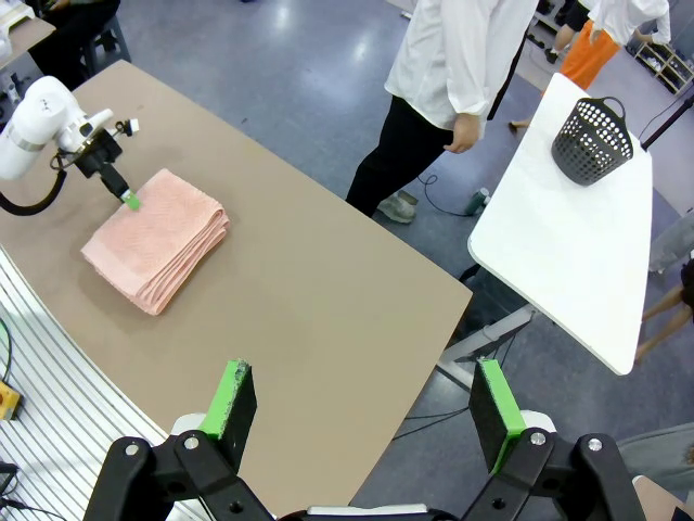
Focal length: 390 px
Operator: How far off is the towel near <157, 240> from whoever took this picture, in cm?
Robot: 67.3 centimeters.
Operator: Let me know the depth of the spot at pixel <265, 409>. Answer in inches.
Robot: 25.5 inches.
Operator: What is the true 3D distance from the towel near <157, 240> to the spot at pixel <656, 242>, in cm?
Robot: 287.1 centimeters.
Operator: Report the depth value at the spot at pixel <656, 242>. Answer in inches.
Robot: 82.9 inches.
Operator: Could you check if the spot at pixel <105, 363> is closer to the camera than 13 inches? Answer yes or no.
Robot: No.
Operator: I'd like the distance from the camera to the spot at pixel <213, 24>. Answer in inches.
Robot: 93.6 inches.
